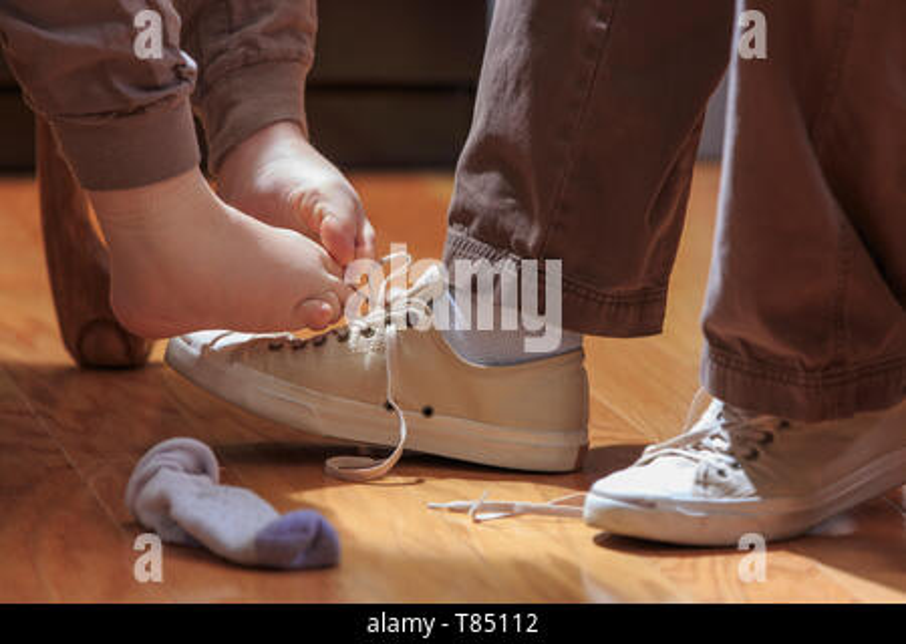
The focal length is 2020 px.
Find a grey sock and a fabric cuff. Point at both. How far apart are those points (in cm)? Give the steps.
Grey sock: pixel (222, 512), depth: about 116.8 cm
Fabric cuff: pixel (131, 147), depth: about 123.4 cm
Difference in the image plane: about 22.5 cm
Depth difference = 123.4 - 116.8 = 6.6 cm
Total distance = sqrt(difference in the image plane^2 + depth difference^2) = sqrt(22.5^2 + 6.6^2) = 23.4 cm
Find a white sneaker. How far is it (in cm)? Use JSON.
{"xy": [401, 389], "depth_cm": 135.4}
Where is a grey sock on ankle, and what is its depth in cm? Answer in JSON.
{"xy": [498, 341], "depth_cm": 134.2}
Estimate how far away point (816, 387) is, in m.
1.180
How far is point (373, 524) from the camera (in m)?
1.226
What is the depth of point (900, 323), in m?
1.186
